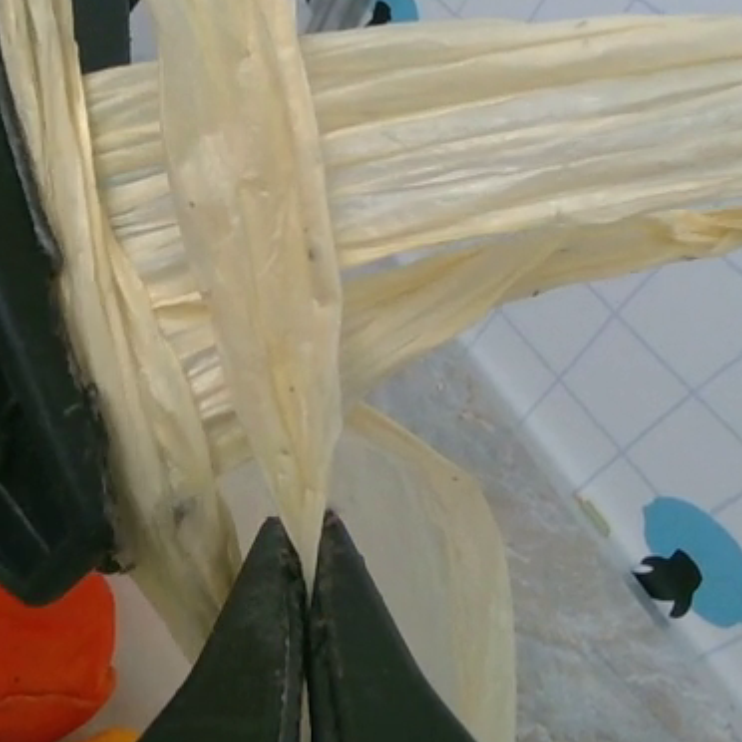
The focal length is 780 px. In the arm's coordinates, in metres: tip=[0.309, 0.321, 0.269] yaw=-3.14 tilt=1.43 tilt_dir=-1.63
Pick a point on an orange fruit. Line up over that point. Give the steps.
Orange fruit: at (10, 673)
Spot straight below the gripper: (303, 559)
Offset right in the picture ≈ -0.017 m
Offset up in the picture ≈ 0.079 m, after correcting for the viewing angle (in raw pixels, the point is below the landing spot)
Picture right, in the arm's axes = (cos(yaw), sin(yaw)) = (cos(-3.14), sin(-3.14)) = (-1.000, -0.002)
Picture up, in the arm's axes = (-sin(yaw), cos(yaw)) = (0.002, -1.000)
Move = offset right × picture right + offset up × picture up = -0.017 × (-1.000, -0.002) + 0.079 × (0.002, -1.000) = (0.017, -0.079) m
Target = tip + move = (0.309, 0.321) + (0.017, -0.079) = (0.326, 0.242) m
Distance to move = √(0.017² + (-0.079)²) = 0.081 m
Already lined up (within 0.02 m)? 0.081 ≥ 0.02, so no
